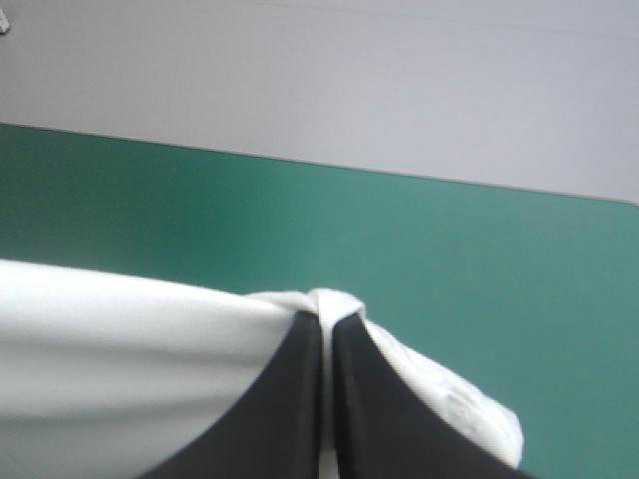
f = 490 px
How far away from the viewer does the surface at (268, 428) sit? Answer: ~7.1cm
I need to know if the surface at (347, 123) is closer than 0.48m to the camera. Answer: Nope
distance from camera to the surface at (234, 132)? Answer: ~67.2cm
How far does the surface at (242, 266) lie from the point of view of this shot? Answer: ~56.5cm
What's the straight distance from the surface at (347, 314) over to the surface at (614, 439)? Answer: ~48.9cm
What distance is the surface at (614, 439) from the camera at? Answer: ~47.2cm
